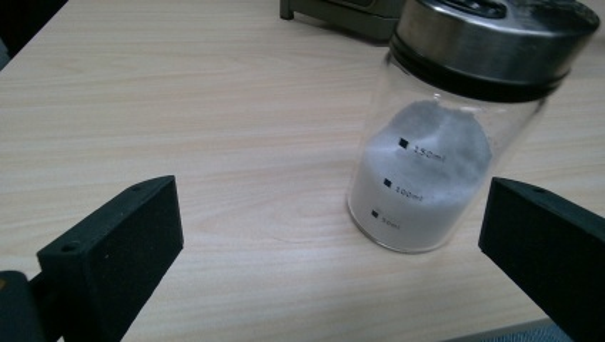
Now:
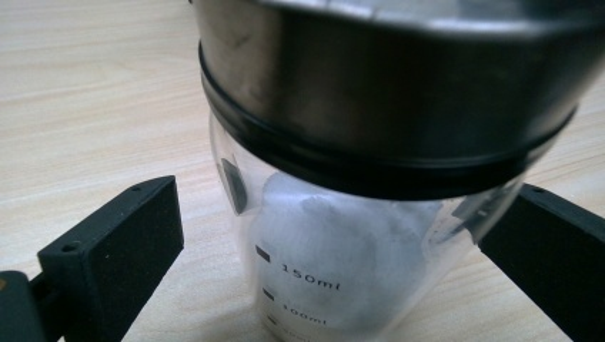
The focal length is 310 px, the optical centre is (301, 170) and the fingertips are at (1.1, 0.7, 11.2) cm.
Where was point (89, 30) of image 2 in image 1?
[208, 33]
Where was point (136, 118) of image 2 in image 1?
[249, 96]
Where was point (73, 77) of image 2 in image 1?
[201, 64]
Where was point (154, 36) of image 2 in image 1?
[256, 41]
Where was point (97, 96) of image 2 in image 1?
[220, 78]
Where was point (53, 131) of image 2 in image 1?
[191, 97]
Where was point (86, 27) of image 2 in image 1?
[206, 31]
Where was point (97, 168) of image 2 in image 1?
[231, 125]
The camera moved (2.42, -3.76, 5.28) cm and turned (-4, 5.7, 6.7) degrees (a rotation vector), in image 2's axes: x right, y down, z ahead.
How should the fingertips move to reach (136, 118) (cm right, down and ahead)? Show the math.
Match in image 1: (249, 96)
Lens distortion: small
Corrected for the turn = (249, 96) rotated by (4, -5.7, -6.7) degrees = (205, 79)
Disparity in x = 205 - 136 = 69 px
Pixels from centre = 205 - 301 = -96 px
Depth = (focal length * move right - pixels from centre * move ahead) / disparity = (310 * 2.42 - (-96) * 5.28) / 69 = (750.2 - (-506.88)) / 69 = 1257.08 / 69 = 18.2 cm
Right of the camera = (x - centre x) * depth / focal length = (136 - 301) * 18.2 / 310 = -9.7 cm
Down from the camera = (y - centre y) * depth / focal length = (118 - 170) * 18.2 / 310 = -3.1 cm
Offset = (right, down, depth) - fingertips = (-9.7, -3.1, 18.2) - (1.1, 0.7, 11.2) = (-10.8, -3.8, 7.0) cm
Between the fingers? no
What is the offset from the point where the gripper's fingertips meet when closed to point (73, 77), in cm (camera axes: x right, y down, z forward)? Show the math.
Match in image 1: (201, 64)
Lens distortion: small
Corrected for the turn = (201, 64) rotated by (4, -5.7, -6.7) degrees = (149, 50)
Disparity in x = 149 - 73 = 76 px
Pixels from centre = 149 - 301 = -152 px
Depth = (focal length * move right - pixels from centre * move ahead) / disparity = (310 * 2.42 - (-152) * 5.28) / 76 = (750.2 - (-802.56)) / 76 = 1552.76 / 76 = 20.4 cm
Right of the camera ~ -15.2 cm
Down from the camera ~ -6.2 cm
Offset = (right, down, depth) - fingertips = (-15.2, -6.2, 20.4) - (1.1, 0.7, 11.2) = (-16.3, -6.9, 9.2) cm
Between the fingers? no
